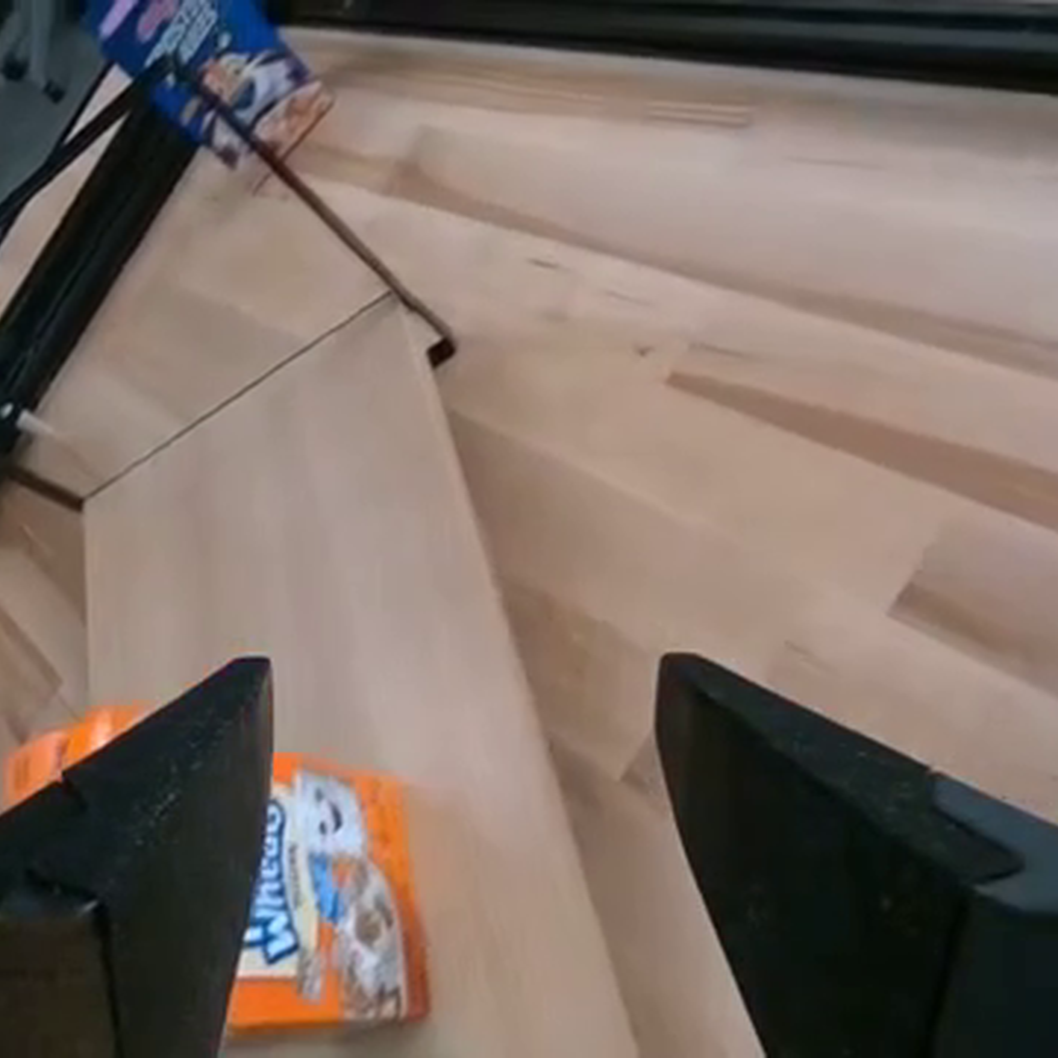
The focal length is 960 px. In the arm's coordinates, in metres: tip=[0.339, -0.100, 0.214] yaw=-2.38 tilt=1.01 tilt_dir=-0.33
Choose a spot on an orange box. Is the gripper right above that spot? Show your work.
Orange box: pixel (330, 968)
Where the gripper would land: (895, 899)
Gap right in the picture ~ -0.123 m
Gap up in the picture ~ -0.018 m
Picture right, in the arm's axes = (cos(yaw), sin(yaw)) = (cos(-2.38), sin(-2.38)) = (-0.724, -0.690)
Picture up, in the arm's axes = (-sin(yaw), cos(yaw)) = (0.690, -0.724)
Move = gap right * picture right + gap up * picture up = -0.123 * (-0.724, -0.690) + (-0.018) * (0.690, -0.724) = (0.077, 0.098) m
Goal = tip + move = (0.339, -0.100) + (0.077, 0.098) = (0.416, -0.002) m
Distance to move = sqrt(0.077**2 + 0.098**2) = 0.125 m
Lined up (within 0.02 m)? 0.125 >= 0.02, so no
